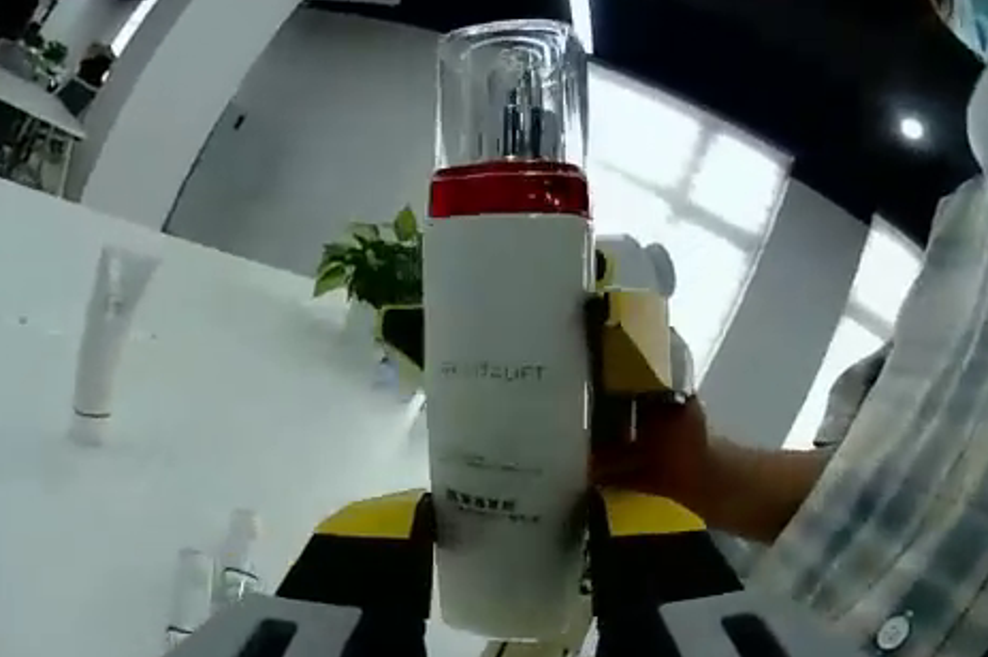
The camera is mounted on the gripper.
To place the white bottle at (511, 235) at the white tube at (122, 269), the robot would have to move it horizontally to the left in the image.
toward the white tube, the camera-relative depth direction for the white bottle: farther
versus the plant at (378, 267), the white tube in camera depth: closer
